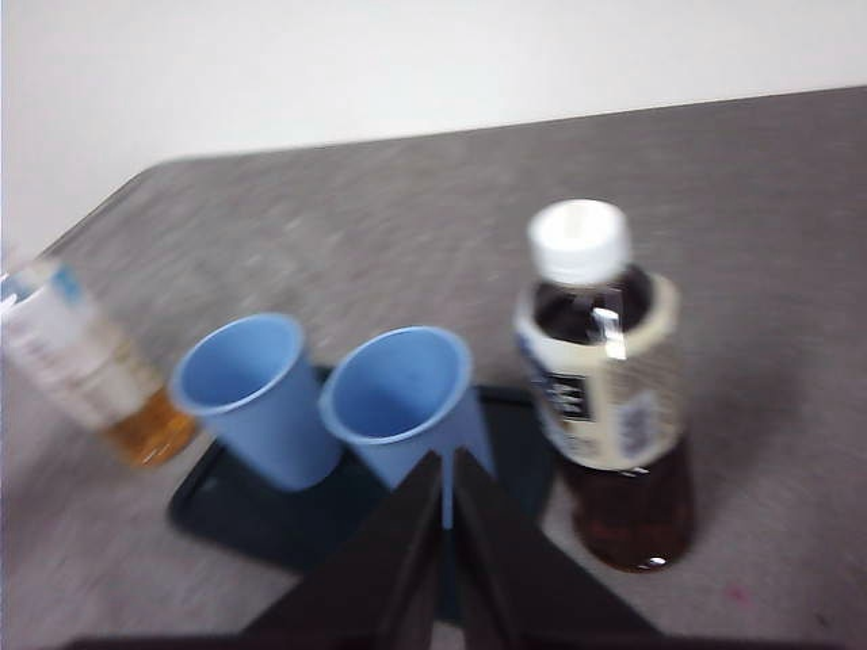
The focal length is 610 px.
Query: To slide the blue cup at (x=245, y=379) toward the dark tea bottle at (x=598, y=318), which way should I push it, left or right, from the camera's view?
Result: Right.
Query: In an image editor, if I drag the blue cup at (x=245, y=379) horizontally until it overlaps the gripper, which direction, right or left, do I drag?
Result: Right.
Query: If this photo were printed on thin paper and viewed from the front, which side would the dark tea bottle at (x=598, y=318) be on, right or left?
Result: Right.
